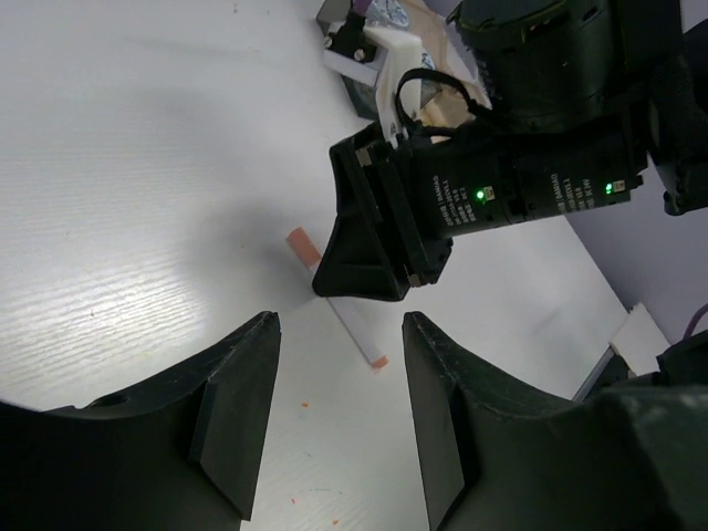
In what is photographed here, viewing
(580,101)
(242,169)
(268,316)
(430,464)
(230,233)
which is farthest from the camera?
(242,169)

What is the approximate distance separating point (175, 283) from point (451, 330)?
9.64 inches

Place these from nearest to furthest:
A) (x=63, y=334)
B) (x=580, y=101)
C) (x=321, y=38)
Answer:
(x=580, y=101) < (x=63, y=334) < (x=321, y=38)

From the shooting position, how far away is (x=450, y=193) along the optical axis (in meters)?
0.230

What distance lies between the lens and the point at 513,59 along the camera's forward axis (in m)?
0.163

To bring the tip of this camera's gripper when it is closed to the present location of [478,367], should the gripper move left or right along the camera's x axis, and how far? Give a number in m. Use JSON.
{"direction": "right", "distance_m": 0.032}

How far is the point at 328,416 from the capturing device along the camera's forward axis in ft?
0.933

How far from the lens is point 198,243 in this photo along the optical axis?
0.285m

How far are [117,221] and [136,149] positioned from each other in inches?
2.38

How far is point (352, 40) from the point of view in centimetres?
22.5

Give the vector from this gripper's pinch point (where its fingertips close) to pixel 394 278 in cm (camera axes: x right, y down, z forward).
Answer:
(2.8, -1.2, 11.1)

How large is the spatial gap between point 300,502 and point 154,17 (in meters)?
0.387

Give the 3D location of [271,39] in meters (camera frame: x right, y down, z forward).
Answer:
(-0.088, -0.239, 0.442)

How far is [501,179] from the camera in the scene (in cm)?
21.6

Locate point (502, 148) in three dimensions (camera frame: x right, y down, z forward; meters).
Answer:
(0.072, -0.061, 0.213)

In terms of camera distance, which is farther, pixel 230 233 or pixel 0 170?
pixel 230 233

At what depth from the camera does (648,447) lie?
3.2 cm

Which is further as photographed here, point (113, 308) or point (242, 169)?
point (242, 169)

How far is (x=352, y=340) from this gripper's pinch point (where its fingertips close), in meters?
0.180

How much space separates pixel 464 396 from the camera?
74 millimetres

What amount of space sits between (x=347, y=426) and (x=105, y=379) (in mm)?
149

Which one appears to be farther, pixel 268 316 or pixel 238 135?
pixel 238 135

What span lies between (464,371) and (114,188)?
0.851ft

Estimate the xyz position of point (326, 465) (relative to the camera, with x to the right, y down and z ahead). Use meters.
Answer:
(-0.019, 0.120, 0.268)

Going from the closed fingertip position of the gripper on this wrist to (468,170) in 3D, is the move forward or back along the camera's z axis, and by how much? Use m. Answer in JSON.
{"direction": "forward", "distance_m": 0.073}

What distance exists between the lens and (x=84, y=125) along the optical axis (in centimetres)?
27.6

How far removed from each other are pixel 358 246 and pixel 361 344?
0.292 feet
